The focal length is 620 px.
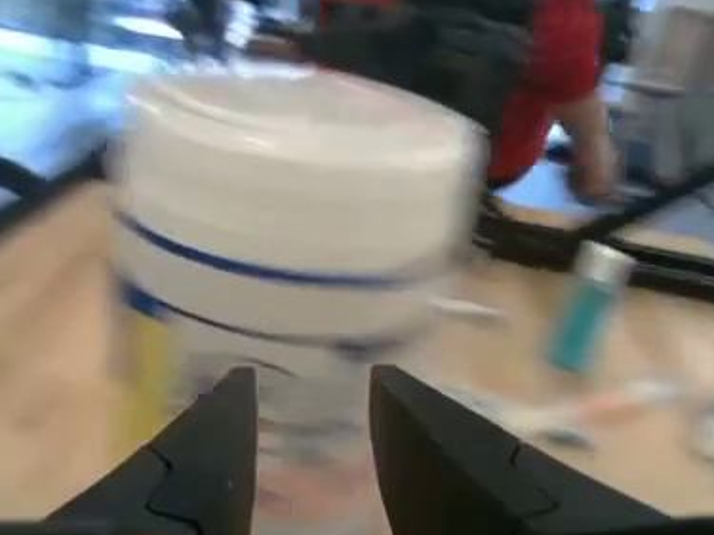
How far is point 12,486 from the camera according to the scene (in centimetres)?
28.8

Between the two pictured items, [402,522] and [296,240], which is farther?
[296,240]

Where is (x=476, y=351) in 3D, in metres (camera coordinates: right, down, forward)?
(0.088, 0.064, 0.487)

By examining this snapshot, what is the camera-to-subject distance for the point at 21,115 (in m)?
3.405

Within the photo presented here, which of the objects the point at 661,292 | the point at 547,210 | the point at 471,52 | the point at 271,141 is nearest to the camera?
the point at 271,141

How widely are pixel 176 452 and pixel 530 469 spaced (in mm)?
39

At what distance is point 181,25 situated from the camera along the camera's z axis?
402.6 centimetres

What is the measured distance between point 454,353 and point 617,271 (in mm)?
128

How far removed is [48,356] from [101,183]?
1.053 feet

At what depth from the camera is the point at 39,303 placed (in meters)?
0.432

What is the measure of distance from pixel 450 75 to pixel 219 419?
40.8cm

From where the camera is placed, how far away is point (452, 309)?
1.766ft

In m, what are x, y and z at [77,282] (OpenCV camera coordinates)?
(-0.224, 0.012, 0.466)

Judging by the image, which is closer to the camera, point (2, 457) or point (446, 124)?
point (446, 124)

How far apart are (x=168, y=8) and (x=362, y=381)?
4.421 metres

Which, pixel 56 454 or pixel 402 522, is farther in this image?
pixel 56 454

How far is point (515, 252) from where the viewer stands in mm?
650

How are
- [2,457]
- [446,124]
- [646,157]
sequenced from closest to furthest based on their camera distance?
[446,124] < [2,457] < [646,157]

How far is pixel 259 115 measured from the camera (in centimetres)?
15.8

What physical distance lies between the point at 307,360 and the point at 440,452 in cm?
9.3

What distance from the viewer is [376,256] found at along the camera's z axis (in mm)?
160

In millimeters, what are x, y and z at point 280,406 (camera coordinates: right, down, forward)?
(-22, 39, 173)

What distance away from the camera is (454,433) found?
0.080 meters
